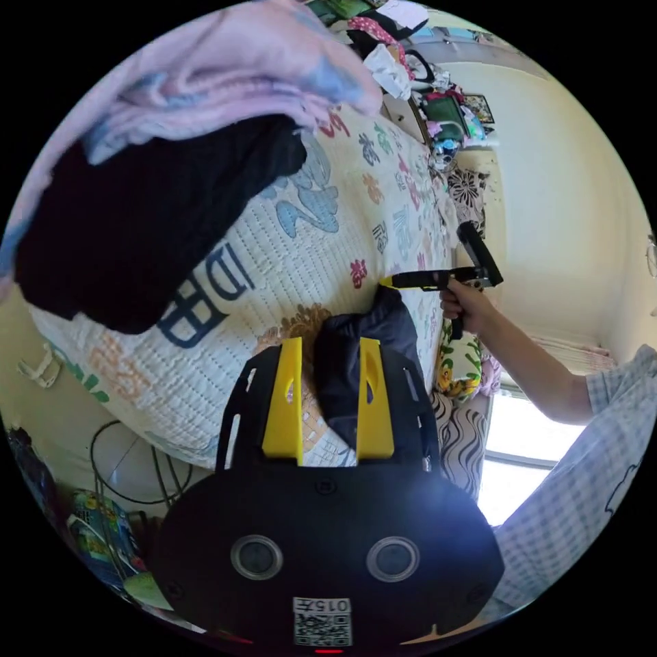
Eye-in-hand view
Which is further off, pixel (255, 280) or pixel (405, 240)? pixel (405, 240)
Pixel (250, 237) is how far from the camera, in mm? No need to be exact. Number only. 144
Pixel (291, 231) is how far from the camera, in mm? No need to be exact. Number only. 178
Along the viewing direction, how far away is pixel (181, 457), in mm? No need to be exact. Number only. 127
